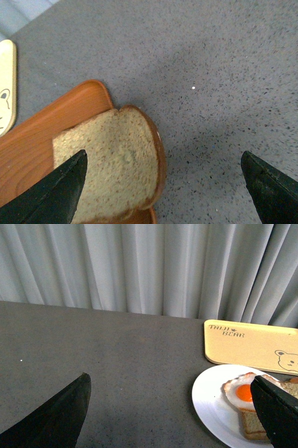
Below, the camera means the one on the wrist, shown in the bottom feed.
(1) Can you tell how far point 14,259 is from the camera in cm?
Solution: 68.5 cm
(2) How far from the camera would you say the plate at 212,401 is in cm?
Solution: 38.4 cm
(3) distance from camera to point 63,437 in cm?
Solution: 7.6 cm
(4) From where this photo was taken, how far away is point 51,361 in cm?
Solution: 49.7 cm
